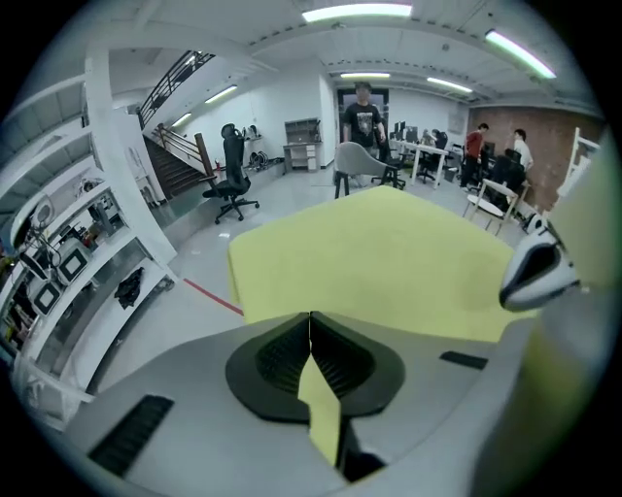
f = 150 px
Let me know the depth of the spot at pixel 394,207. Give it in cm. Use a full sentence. The spot at pixel 394,207 lies at roughly 40 cm from the camera.
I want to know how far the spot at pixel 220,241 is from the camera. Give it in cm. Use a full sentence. The distance from the camera to the spot at pixel 220,241 is 150 cm.
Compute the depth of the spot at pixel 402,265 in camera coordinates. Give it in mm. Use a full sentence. In this image, the depth of the spot at pixel 402,265 is roughly 231 mm.
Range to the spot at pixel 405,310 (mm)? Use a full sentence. The spot at pixel 405,310 sits 172 mm from the camera.
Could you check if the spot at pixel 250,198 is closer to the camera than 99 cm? no
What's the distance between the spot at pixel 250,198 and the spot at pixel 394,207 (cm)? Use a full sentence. distance from the spot at pixel 250,198 to the spot at pixel 394,207 is roughly 247 cm
